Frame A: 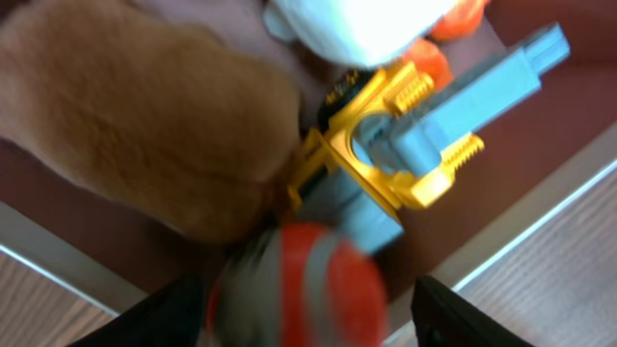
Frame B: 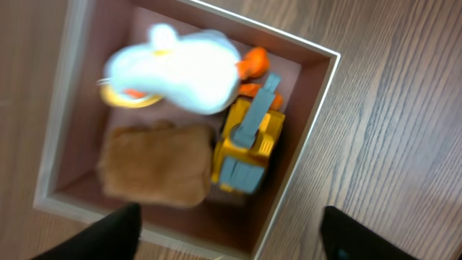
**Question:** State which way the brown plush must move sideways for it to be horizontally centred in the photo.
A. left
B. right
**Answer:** B

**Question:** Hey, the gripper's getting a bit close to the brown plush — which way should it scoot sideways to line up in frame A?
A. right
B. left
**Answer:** B

